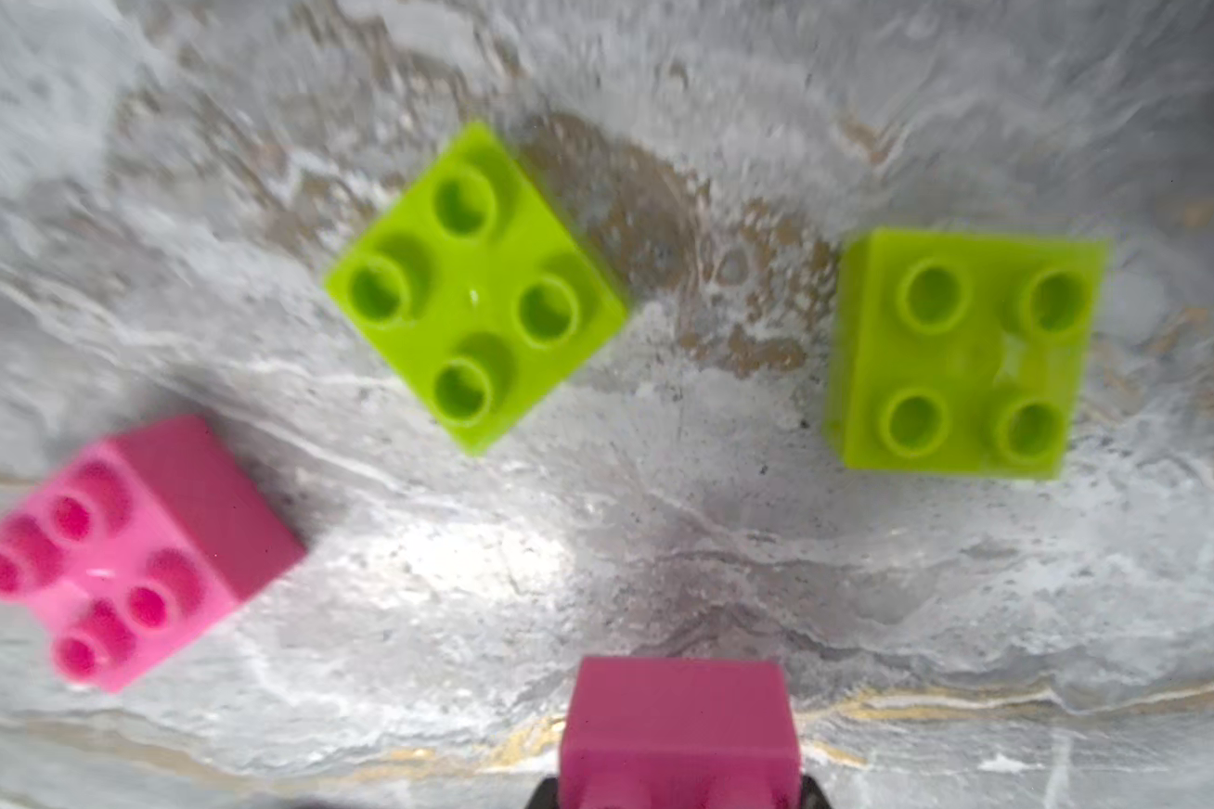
After turning the printed photo 180 degrees, which side of the pink brick at <144, 543> is the lime brick at <471, 288> on, left or right?
left
If a vertical line is drawn on the image halfway between the pink brick at <144, 543> and the lime brick at <471, 288>, is the pink brick at <144, 543> to its right or left?
left
